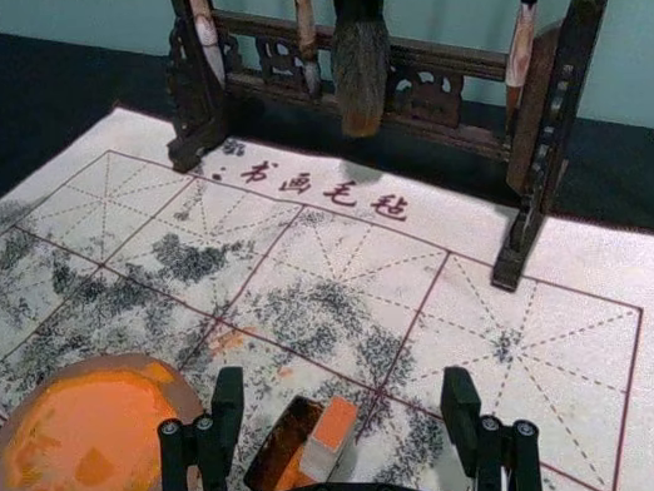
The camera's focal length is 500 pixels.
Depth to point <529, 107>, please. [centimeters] 23.7 centimeters.
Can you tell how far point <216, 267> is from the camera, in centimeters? 30.7 centimeters.
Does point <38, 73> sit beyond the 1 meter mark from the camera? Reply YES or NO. NO.
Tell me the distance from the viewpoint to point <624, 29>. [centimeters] 31.3 centimeters.
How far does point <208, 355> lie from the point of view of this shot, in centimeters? 26.4 centimeters.
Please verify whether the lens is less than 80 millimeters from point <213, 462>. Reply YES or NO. NO.
